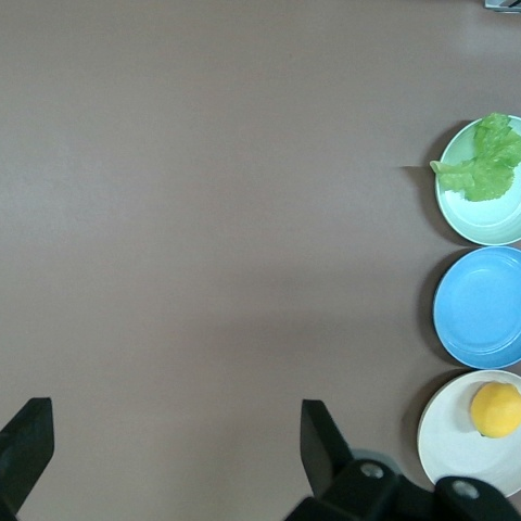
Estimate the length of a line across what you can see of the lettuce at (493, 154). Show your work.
True size ≈ 13.0 cm
Edges: (452, 190), (518, 134)
Apparent size = sqrt((518 - 452)^2 + (190 - 134)^2) = 87 px
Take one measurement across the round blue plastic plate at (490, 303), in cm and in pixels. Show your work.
True size ≈ 19.7 cm
Edges: (490, 246), (490, 368)
Apparent size = 368 - 246 = 122 px
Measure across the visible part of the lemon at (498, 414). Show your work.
True size ≈ 8.1 cm
Edges: (498, 382), (498, 436)
Apparent size = 436 - 382 = 54 px
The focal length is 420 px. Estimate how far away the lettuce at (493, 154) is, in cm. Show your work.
Depth = focal length * true size / apparent size = 420 * 13.0 / 87 = 62.8 cm
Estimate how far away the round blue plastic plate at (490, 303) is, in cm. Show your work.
Depth = focal length * true size / apparent size = 420 * 19.7 / 122 = 67.8 cm
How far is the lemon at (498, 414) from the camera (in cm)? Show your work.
Depth = focal length * true size / apparent size = 420 * 8.1 / 54 = 63.0 cm
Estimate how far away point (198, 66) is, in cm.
61.7
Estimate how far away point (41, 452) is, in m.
0.144
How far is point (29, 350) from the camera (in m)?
0.636
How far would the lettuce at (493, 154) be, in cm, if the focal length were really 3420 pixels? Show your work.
Depth = focal length * true size / apparent size = 3420 * 13.0 / 87 = 511.0 cm
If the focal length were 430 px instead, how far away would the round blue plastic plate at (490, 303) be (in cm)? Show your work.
Depth = focal length * true size / apparent size = 430 * 19.7 / 122 = 69.4 cm
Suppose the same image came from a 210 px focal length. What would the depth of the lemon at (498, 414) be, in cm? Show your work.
Depth = focal length * true size / apparent size = 210 * 8.1 / 54 = 31.5 cm
